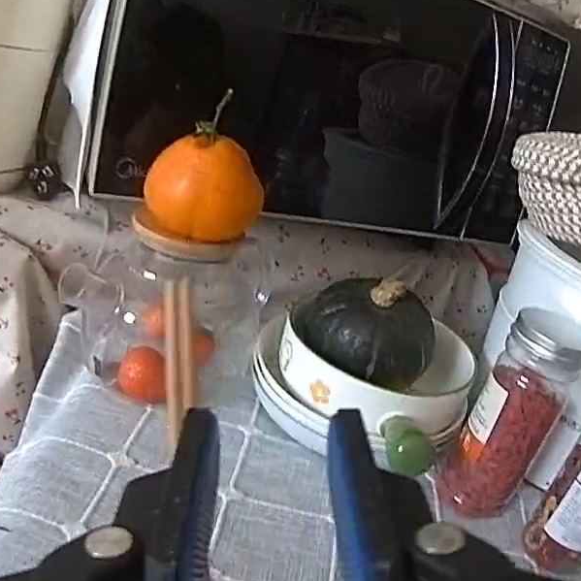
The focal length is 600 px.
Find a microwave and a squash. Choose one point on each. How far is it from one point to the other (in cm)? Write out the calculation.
Microwave: at (386, 81), depth ~ 50.8 cm
Squash: at (365, 327), depth ~ 41.3 cm
Offset across the image ~ 21.3 cm
Depth offset = 50.8 - 41.3 = 9.5 cm
Straight-line distance = sqrt(offset across the image**2 + depth offset**2) = sqrt(21.3**2 + 9.5**2) = 23.3 cm
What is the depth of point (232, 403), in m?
0.45
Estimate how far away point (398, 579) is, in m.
0.07
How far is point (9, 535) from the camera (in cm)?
28.0
